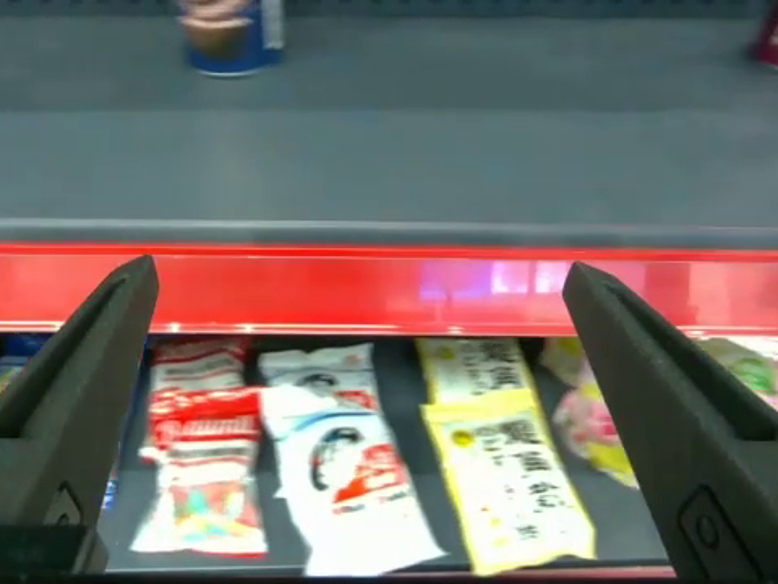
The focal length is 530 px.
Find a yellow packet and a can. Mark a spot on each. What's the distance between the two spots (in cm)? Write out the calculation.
Yellow packet: pixel (525, 524), depth: about 50.6 cm
Can: pixel (234, 26), depth: about 31.6 cm
Gap in the image plane: about 44.9 cm
Depth gap = 50.6 - 31.6 = 19.0 cm
Distance = sqrt(gap in the image plane^2 + depth gap^2) = sqrt(44.9^2 + 19.0^2) = 48.8 cm
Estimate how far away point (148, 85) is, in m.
0.33
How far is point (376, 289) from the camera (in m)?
0.23
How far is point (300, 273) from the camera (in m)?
0.22
